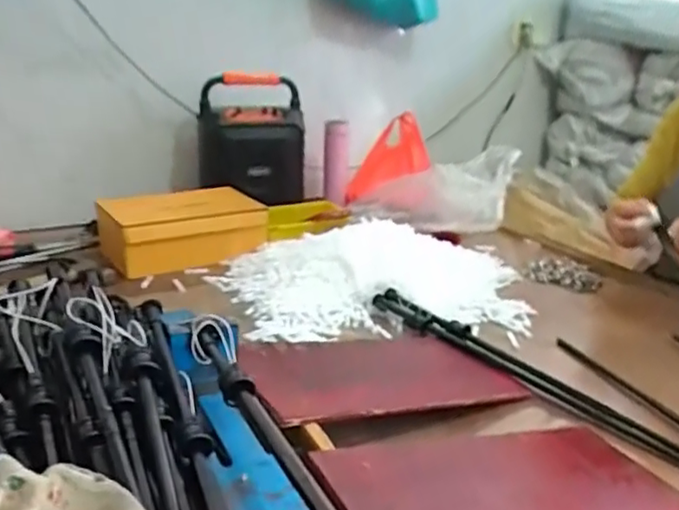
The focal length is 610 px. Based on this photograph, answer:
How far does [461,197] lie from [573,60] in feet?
2.47

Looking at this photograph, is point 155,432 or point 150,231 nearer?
point 155,432

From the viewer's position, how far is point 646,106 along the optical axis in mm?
1708

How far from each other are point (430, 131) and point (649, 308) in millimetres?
861

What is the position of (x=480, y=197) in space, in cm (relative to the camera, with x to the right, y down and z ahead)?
(29.6, -12.1, 127.8)

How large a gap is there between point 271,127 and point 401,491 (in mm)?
1014

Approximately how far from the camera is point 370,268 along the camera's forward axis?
1135 millimetres

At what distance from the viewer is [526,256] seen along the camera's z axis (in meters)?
1.30

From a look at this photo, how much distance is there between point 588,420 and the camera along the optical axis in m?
0.72

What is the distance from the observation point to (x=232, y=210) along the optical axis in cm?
122.6

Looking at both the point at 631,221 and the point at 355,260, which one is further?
the point at 355,260

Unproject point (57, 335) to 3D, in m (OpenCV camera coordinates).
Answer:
(-0.256, 0.073, 0.552)

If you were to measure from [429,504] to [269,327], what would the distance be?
47.1 centimetres

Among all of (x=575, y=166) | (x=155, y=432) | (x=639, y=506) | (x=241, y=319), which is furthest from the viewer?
(x=575, y=166)

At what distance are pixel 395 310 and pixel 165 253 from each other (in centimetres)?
46.2

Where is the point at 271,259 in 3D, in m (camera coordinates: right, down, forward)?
(-0.124, 0.009, 1.111)

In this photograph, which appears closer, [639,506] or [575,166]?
[639,506]

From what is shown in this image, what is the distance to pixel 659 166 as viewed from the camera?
1.15 meters

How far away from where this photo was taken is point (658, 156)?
113.3 cm

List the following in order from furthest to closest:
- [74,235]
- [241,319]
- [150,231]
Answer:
1. [74,235]
2. [150,231]
3. [241,319]

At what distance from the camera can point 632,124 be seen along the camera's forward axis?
173.6 centimetres

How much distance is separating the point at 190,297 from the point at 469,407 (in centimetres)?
51.7

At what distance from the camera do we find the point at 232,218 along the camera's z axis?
117.1cm
